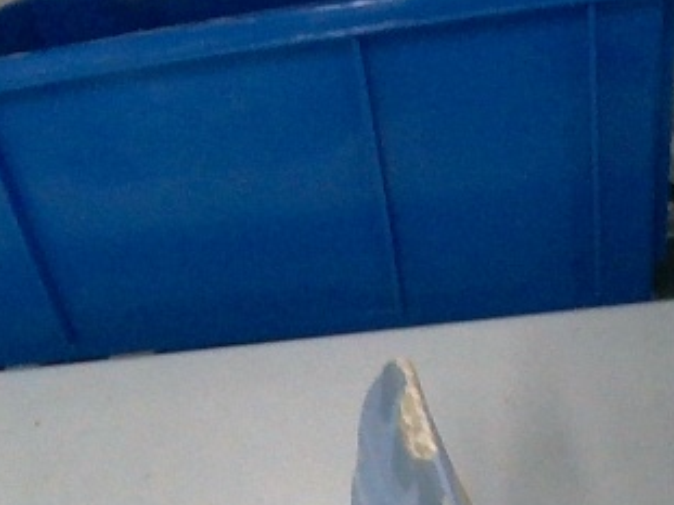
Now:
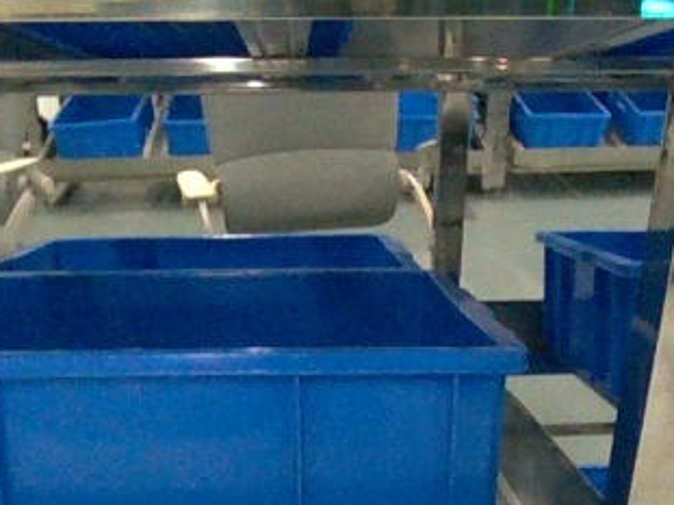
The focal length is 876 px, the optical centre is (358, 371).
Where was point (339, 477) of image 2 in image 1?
[437, 179]
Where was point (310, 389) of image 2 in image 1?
[379, 53]
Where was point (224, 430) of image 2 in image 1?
[272, 128]
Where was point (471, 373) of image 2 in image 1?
out of view
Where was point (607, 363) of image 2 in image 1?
out of view
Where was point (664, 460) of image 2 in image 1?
out of view
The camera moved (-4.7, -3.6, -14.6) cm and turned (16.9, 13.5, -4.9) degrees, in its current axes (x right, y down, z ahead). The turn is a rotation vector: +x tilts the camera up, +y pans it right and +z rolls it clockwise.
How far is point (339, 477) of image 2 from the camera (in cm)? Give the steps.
In image 1: (437, 179)
Lens distortion: small
Without the rotation = (437, 179) rotated by (-16.9, -13.5, 4.9) degrees = (234, 440)
Disparity in x = 234 - 339 = -105 px
Pixels from centre = 234 - 358 = -124 px
Depth = (focal length × move right - pixels from centre × move ahead) / disparity = (876 × (-4.7) - (-124) × (-14.6)) / (-105) = (-4117.2 - 1810.4) / (-105) = -5927.6 / (-105) = 56.5 cm
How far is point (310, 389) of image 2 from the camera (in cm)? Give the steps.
In image 1: (379, 53)
Lens distortion: small
Without the rotation = (379, 53) rotated by (-16.9, -13.5, 4.9) degrees = (189, 316)
Disparity in x = 189 - 310 = -121 px
Pixels from centre = 189 - 358 = -169 px
Depth = (focal length × move right - pixels from centre × move ahead) / disparity = (876 × (-4.7) - (-169) × (-14.6)) / (-121) = (-4117.2 - 2467.4) / (-121) = -6584.6 / (-121) = 54.4 cm
